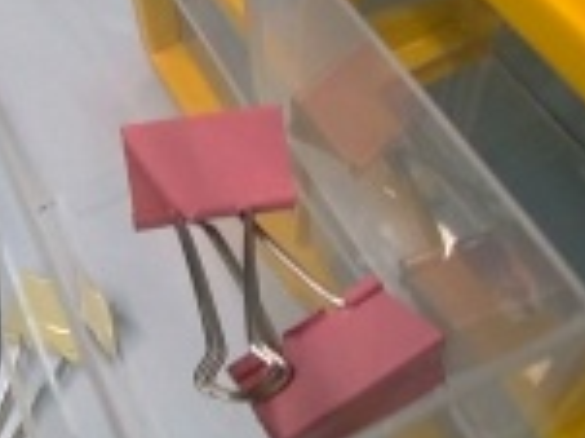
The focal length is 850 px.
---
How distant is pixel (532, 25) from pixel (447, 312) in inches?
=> 2.5 in.
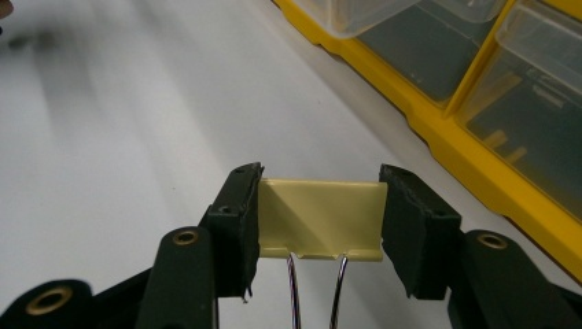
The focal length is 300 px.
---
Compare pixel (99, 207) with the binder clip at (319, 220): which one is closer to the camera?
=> The binder clip at (319, 220).
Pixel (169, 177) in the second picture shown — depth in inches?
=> 8.5 in.
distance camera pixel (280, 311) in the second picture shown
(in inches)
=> 6.6 in.
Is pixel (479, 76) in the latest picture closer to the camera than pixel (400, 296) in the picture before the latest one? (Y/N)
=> Y.
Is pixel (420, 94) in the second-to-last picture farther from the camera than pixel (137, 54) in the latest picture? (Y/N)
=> N.
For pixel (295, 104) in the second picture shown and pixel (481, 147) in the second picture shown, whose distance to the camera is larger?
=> Pixel (295, 104) in the second picture shown.
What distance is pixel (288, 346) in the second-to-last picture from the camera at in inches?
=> 7.5 in.
